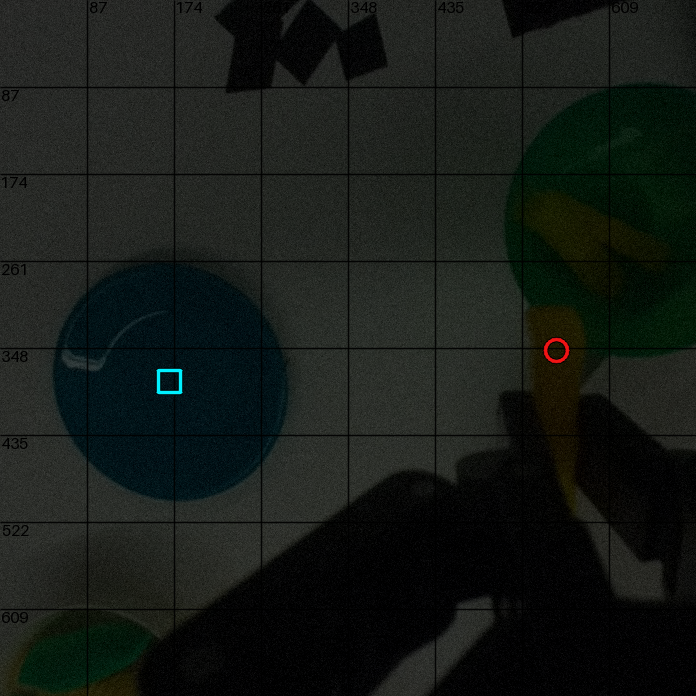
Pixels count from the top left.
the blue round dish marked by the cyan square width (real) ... 9.9 centimeters
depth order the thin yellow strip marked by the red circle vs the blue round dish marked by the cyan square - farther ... the blue round dish
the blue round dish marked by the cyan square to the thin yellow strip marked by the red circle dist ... 18.9 centimeters
